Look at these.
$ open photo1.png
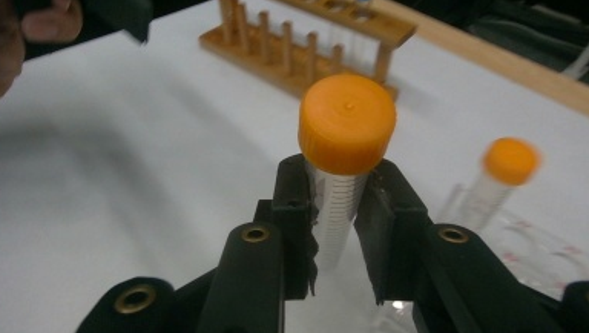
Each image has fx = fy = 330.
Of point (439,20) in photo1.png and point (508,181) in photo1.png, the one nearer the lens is point (508,181) in photo1.png.
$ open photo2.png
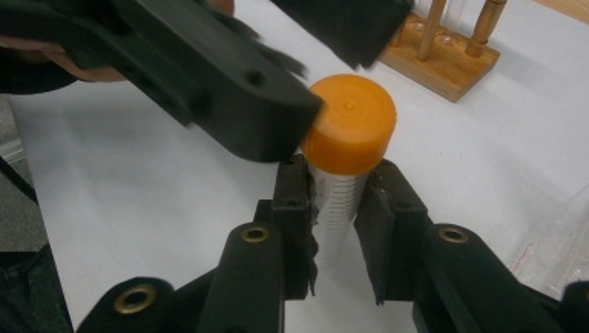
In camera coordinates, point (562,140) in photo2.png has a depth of 247mm.
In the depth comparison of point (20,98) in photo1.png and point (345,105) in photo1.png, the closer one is point (345,105) in photo1.png.
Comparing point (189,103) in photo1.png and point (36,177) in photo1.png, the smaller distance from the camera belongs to point (36,177) in photo1.png.
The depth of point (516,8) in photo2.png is 349mm.
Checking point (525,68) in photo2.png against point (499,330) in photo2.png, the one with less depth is point (499,330) in photo2.png.
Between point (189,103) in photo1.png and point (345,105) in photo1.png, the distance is 319mm.
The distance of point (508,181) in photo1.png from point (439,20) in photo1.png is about 1606mm.
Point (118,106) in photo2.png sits 290mm from the camera.
